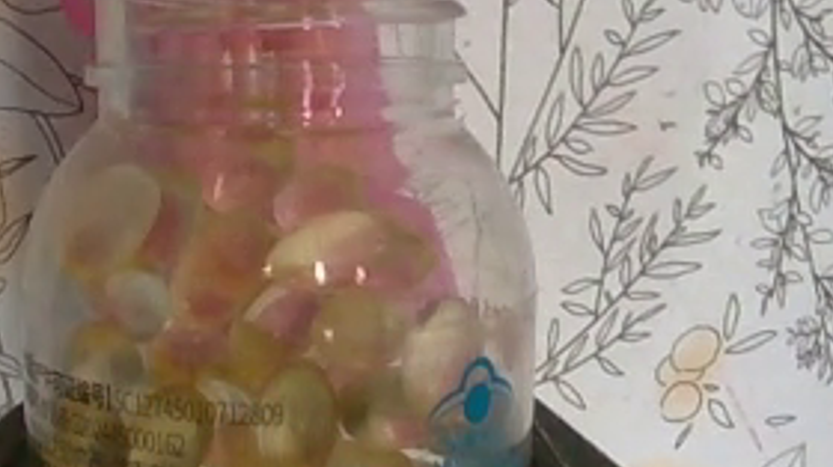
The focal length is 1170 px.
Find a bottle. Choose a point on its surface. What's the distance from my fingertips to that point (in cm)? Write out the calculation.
Where the fingertips would meet: at (287, 413), depth ~ 14.9 cm
Bottle: at (281, 272), depth ~ 9.7 cm
Forward = object depth - fingertip depth = 9.7 - 14.9 = -5.2 cm
Right of the fingertips ~ 0.0 cm
Down from the fingertips ~ -1.8 cm
Total distance = sqrt(forward**2 + right**2 + down**2) = sqrt((-5.2)**2 + 0.0**2 + (-1.8)**2) = 5.5 cm
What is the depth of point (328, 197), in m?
0.099
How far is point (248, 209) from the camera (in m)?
0.099
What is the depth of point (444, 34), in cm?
10.7
